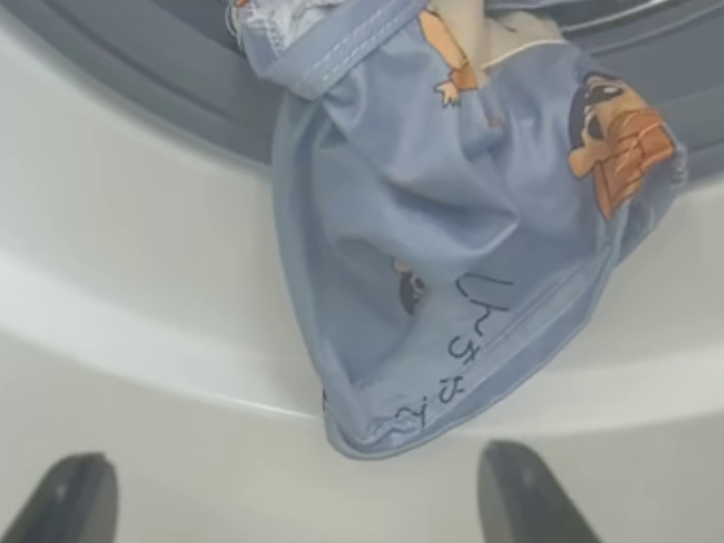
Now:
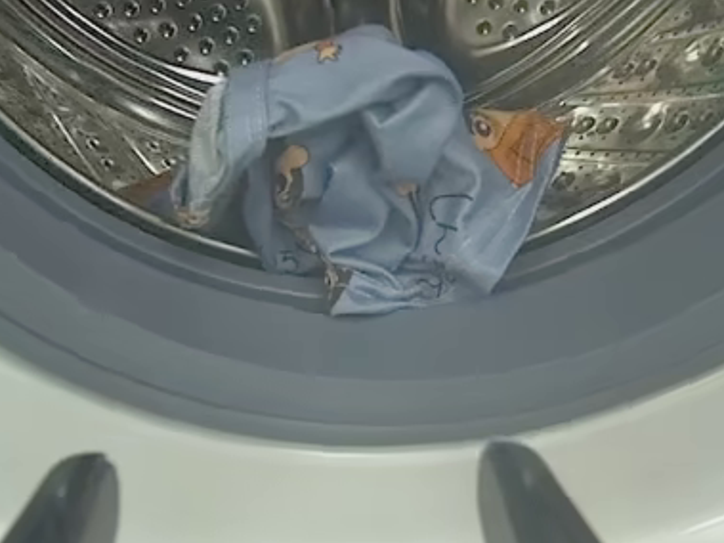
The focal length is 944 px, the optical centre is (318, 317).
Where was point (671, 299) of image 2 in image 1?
out of view
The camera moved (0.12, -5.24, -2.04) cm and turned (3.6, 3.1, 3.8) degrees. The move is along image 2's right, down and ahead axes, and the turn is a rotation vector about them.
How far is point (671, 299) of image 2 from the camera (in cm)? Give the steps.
In image 1: out of view, so can't triangulate
Depth ≈ 25.8 cm
